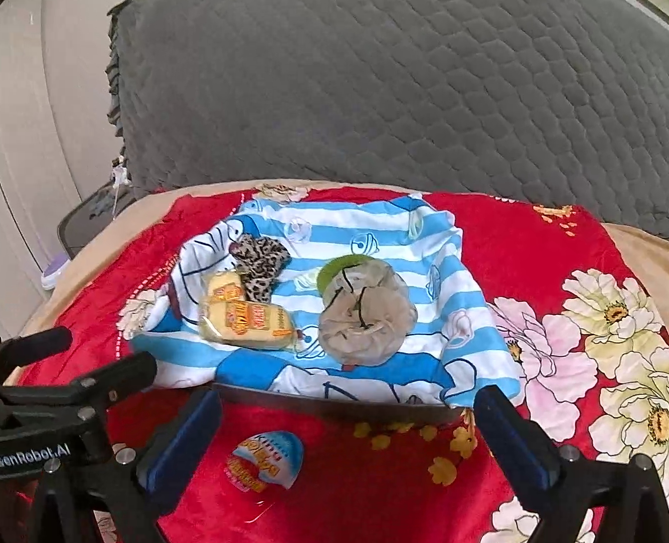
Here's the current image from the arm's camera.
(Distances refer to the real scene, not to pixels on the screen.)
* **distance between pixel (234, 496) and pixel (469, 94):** 25 inches
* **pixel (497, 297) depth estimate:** 12 inches
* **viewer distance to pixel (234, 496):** 6 inches
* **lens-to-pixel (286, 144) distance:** 23 inches
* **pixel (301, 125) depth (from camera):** 22 inches
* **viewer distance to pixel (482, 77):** 17 inches
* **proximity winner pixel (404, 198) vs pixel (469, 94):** pixel (404, 198)
